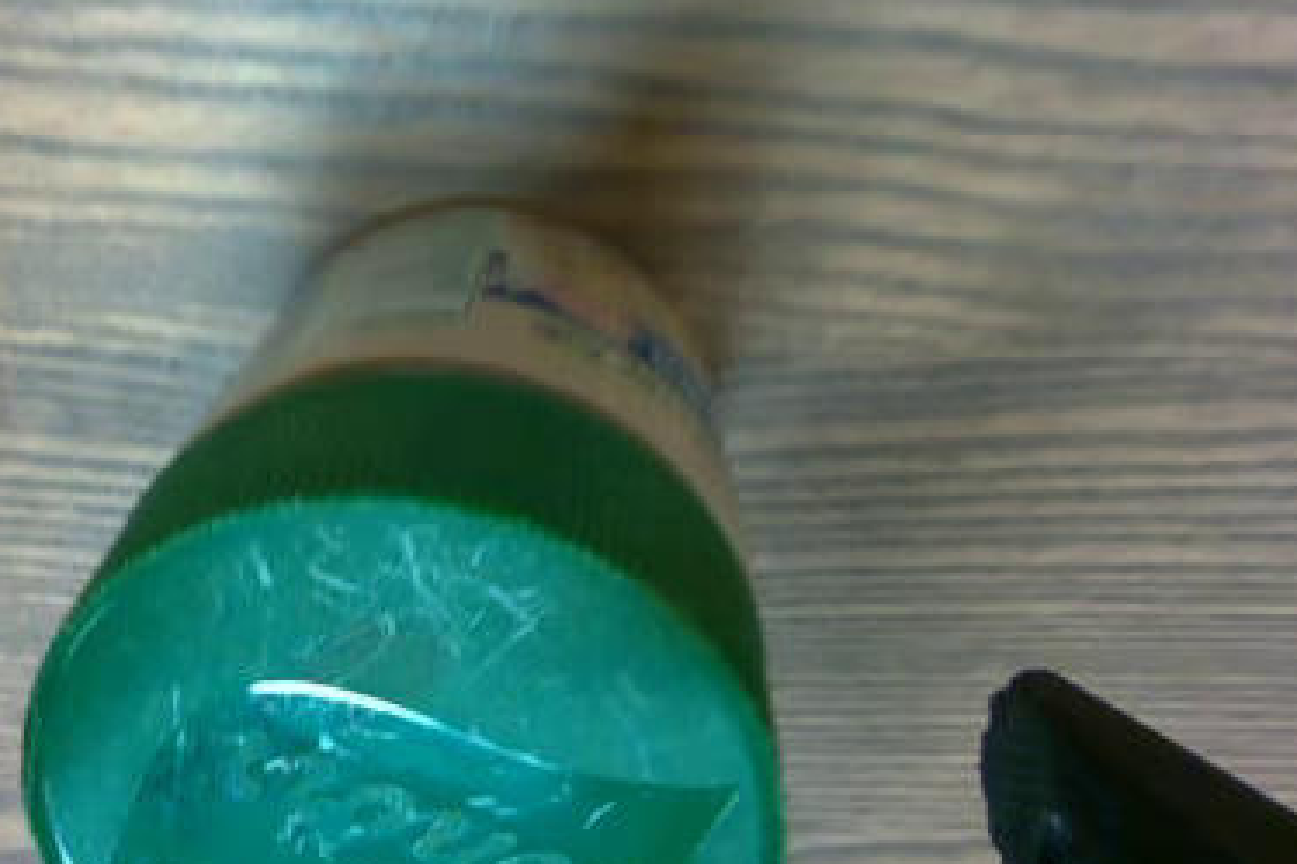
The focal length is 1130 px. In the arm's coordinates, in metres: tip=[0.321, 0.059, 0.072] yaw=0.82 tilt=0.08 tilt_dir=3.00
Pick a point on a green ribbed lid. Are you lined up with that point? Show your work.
Green ribbed lid: at (397, 730)
Spot straight below the gripper: (504, 724)
Error right in the image ≈ -0.008 m
Error up in the image ≈ 0.007 m
Image right, in the arm's axes = (cos(yaw), sin(yaw)) = (cos(0.82), sin(0.82)) = (0.682, 0.731)
Image up, in the arm's axes = (-sin(yaw), cos(yaw)) = (-0.731, 0.682)
Move = error right × image right + error up × image up = -0.008 × (0.682, 0.731) + 0.007 × (-0.731, 0.682) = (-0.011, -0.001) m
Goal = tip + move = (0.321, 0.059) + (-0.011, -0.001) = (0.310, 0.058) m
Length of the move = √((-0.011)² + (-0.001)²) = 0.011 m
Lined up (within 0.02 m)? 0.011 < 0.02, so yes
